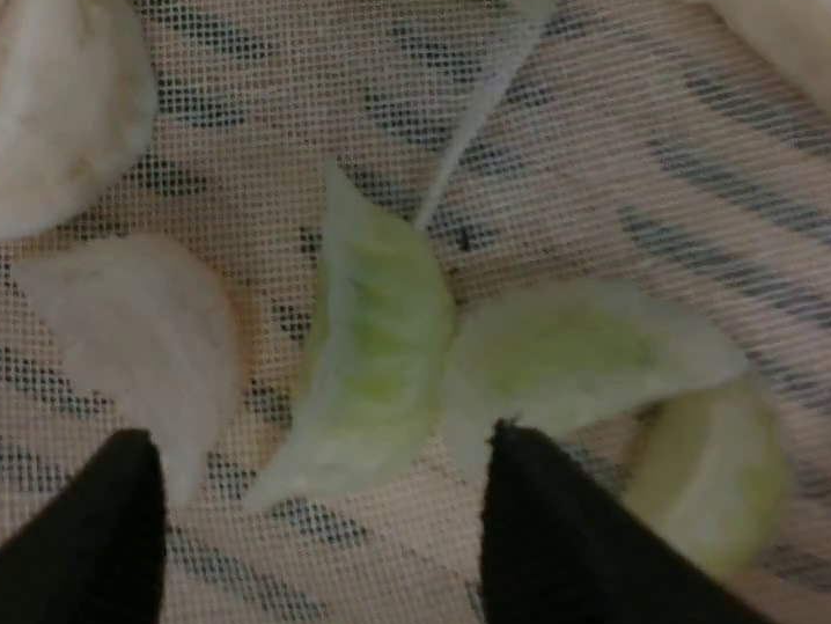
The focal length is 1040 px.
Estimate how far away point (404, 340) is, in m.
0.168
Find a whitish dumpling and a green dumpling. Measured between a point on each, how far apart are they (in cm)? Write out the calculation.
Whitish dumpling: pixel (138, 342), depth ≈ 16.4 cm
Green dumpling: pixel (375, 342), depth ≈ 16.7 cm
Gap in the image plane ≈ 3.7 cm
Depth gap = 16.7 - 16.4 = 0.3 cm
Straight-line distance = √(gap in the image plane² + depth gap²) = √(3.7² + 0.3²) = 3.7 cm
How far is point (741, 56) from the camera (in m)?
0.180
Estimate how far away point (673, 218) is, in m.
0.175
